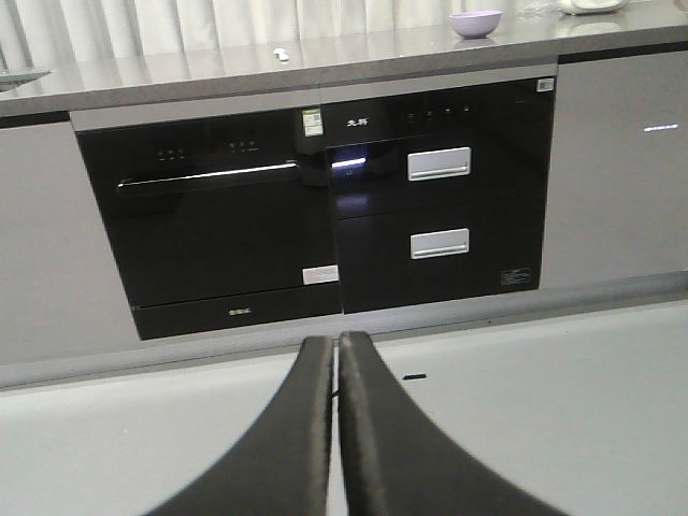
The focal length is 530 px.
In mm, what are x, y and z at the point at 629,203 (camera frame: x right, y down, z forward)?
(821, -90, 1483)

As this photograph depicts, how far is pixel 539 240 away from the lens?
151.6 cm

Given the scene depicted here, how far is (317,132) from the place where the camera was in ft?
4.506

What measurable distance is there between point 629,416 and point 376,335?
710 millimetres

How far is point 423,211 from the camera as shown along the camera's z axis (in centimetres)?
144.3

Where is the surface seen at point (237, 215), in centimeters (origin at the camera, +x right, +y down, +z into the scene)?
(-25.3, -5.5, 144.1)

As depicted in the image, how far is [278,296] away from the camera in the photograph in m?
1.574

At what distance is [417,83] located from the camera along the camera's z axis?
1.287 metres

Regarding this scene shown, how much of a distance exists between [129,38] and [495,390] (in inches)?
61.83

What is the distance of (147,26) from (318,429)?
1919 mm

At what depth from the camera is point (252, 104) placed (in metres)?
1.274

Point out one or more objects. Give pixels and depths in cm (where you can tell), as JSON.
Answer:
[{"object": "black built-in appliances", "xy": [323, 205], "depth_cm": 145.7}, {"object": "plate", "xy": [17, 79]}]

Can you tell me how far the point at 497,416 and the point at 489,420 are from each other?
0.024m

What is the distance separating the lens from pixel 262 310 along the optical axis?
1.587 meters

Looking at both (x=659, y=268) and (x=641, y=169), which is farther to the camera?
(x=659, y=268)

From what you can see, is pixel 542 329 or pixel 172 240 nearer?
pixel 172 240

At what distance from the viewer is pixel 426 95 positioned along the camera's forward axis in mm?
1305

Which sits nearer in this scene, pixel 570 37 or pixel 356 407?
pixel 356 407
